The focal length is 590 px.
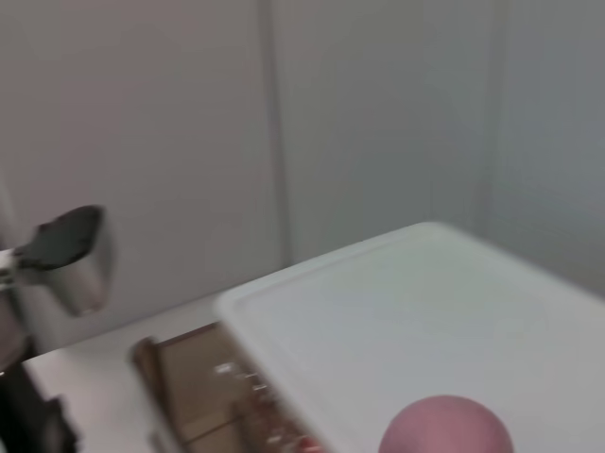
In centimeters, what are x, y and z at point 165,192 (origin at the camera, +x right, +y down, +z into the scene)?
(-15.9, -3.8, 77.0)

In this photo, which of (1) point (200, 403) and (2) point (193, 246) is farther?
(2) point (193, 246)

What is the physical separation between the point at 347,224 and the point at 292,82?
25.8 cm

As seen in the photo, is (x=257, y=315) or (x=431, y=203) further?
(x=431, y=203)

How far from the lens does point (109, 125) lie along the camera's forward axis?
0.694 meters

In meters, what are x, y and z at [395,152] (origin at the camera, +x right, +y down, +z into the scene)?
(0.163, -0.104, 0.884)

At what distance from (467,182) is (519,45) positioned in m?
0.261

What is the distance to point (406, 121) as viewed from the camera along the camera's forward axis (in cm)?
86.3

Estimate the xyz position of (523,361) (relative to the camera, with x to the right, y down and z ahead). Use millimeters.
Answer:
(169, 101, 426)

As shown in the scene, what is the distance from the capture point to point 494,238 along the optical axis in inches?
36.40

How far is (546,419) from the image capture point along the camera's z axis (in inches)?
15.20

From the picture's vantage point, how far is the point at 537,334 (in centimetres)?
44.6

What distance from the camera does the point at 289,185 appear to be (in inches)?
33.16

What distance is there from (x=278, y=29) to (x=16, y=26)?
292 mm

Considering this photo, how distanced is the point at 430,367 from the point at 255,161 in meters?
0.454

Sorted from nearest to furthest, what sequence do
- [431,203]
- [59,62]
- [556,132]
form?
[59,62] < [556,132] < [431,203]

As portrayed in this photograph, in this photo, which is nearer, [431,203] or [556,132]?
[556,132]

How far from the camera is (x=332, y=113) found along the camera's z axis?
811 millimetres

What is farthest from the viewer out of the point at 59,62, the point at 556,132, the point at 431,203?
the point at 431,203

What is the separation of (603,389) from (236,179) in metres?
0.526

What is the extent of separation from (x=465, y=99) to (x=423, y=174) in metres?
0.128

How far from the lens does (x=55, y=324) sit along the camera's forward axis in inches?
30.00

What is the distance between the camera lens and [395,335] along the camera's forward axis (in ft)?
1.472
